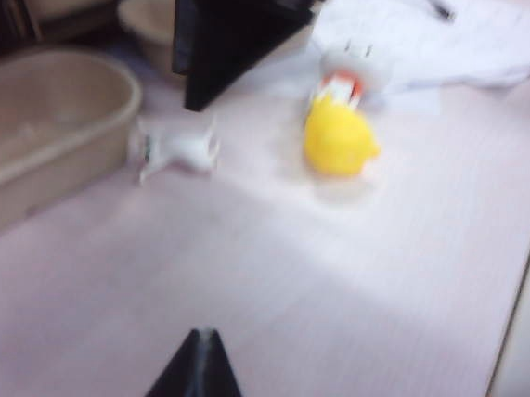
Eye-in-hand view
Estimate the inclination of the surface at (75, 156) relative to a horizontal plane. 73 degrees
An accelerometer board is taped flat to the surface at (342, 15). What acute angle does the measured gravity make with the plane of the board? 90 degrees
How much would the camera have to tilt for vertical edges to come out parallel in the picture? 46 degrees
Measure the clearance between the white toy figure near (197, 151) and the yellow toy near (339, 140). 6 centimeters
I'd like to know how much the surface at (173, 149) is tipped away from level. 0 degrees
